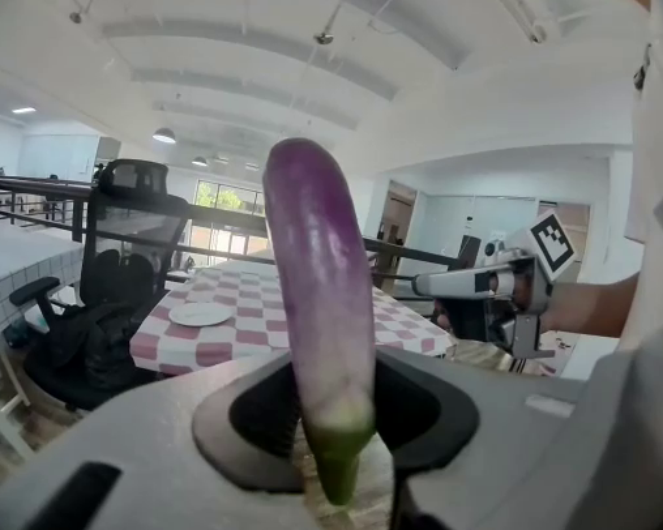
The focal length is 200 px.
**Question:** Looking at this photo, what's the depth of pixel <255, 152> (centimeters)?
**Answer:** 548.1 centimeters

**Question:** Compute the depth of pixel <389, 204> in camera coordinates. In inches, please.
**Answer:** 175.5 inches

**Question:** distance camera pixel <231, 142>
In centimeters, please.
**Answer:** 509.3 centimeters

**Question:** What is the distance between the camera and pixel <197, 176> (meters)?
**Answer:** 5.145 meters

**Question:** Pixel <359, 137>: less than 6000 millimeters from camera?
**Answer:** yes

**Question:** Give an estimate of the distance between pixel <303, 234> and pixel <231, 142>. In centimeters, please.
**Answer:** 701.2 centimeters

